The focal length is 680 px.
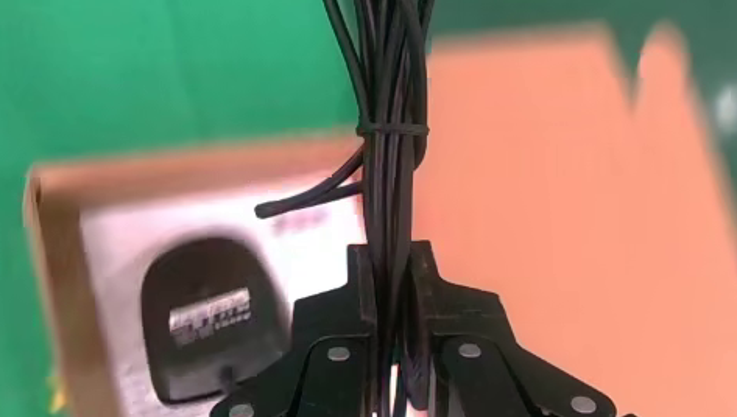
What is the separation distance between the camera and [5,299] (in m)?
0.286

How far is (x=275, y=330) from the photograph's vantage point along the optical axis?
1.098 ft

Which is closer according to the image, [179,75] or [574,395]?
[574,395]

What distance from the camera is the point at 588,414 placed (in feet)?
0.324

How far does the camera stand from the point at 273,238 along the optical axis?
357mm

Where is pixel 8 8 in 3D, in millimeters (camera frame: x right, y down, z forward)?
(-175, -97, 331)

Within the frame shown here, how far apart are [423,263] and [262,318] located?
0.202 metres

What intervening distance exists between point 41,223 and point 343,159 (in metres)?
0.159

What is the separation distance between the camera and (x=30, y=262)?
11.68 inches

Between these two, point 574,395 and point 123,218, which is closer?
point 574,395

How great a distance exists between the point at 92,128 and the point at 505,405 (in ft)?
0.937

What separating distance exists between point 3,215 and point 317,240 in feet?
0.504

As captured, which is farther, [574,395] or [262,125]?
[262,125]

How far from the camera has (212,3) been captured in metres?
0.390

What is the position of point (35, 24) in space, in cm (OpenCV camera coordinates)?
(-16.4, -9.1, 33.6)

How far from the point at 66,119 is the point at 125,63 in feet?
0.149

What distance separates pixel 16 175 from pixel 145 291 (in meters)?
0.079

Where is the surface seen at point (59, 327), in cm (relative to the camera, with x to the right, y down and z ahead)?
(-13.4, 5.2, 28.8)

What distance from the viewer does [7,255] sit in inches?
11.54

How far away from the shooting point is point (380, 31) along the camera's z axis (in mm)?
137

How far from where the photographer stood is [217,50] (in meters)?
0.380
